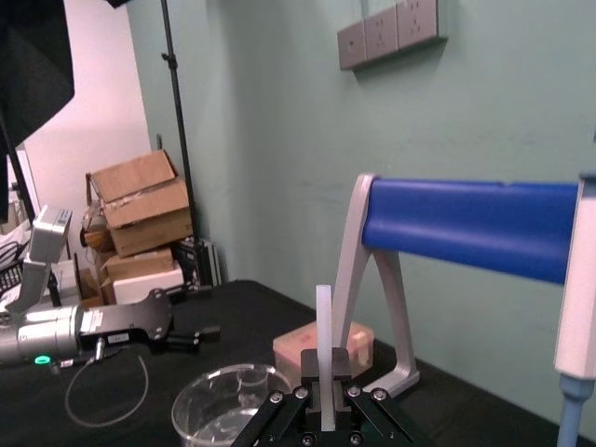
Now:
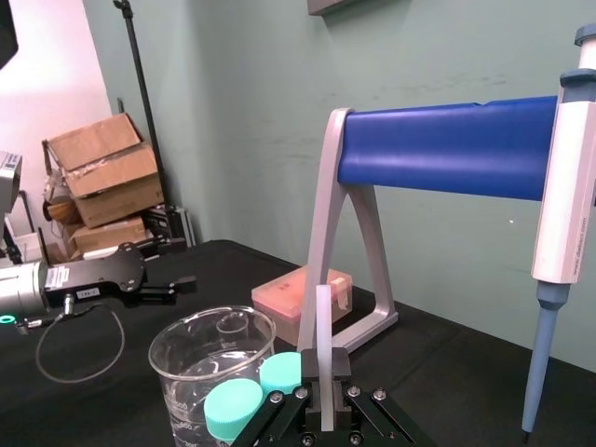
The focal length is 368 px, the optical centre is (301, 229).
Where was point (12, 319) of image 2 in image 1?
[47, 360]
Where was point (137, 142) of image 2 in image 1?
[172, 176]
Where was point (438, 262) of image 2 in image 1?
[463, 315]
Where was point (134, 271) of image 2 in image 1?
[162, 318]
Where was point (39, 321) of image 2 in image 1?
[71, 361]
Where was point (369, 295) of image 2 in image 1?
[390, 350]
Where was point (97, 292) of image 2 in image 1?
[126, 338]
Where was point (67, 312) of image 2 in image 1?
[98, 356]
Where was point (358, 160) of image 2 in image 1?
[382, 226]
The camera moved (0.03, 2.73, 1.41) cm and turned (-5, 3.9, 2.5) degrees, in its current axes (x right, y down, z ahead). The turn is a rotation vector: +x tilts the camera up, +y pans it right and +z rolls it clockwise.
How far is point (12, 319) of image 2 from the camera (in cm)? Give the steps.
Same point in image 1: (47, 360)
Lens distortion: small
Corrected for the turn = (47, 360) rotated by (5, -3.9, -2.5) degrees = (22, 342)
Disparity in y = 342 - 319 = 23 px
Pixels from centre = 342 - 229 = 113 px
Depth = (focal length * move down - pixels from centre * move ahead) / disparity = (368 * 2.73 - 113 * 1.41) / 23 = (1004.64 - 159.33) / 23 = 845.31 / 23 = 36.8 cm
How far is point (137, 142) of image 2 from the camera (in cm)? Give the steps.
Same point in image 1: (172, 176)
Lens distortion: small
Corrected for the turn = (172, 176) rotated by (5, -3.9, -2.5) degrees = (138, 147)
Disparity in y = 147 - 142 = 5 px, too small to triangulate
Estimated depth ≈ 167.4 cm
